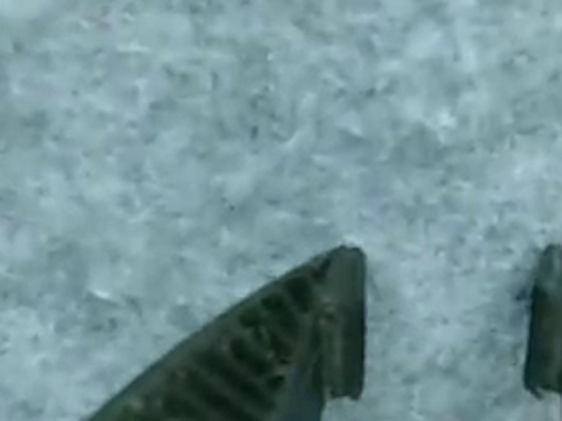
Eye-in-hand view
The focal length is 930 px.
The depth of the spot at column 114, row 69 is 119mm.
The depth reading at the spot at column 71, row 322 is 127mm.
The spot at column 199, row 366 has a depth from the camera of 102mm.
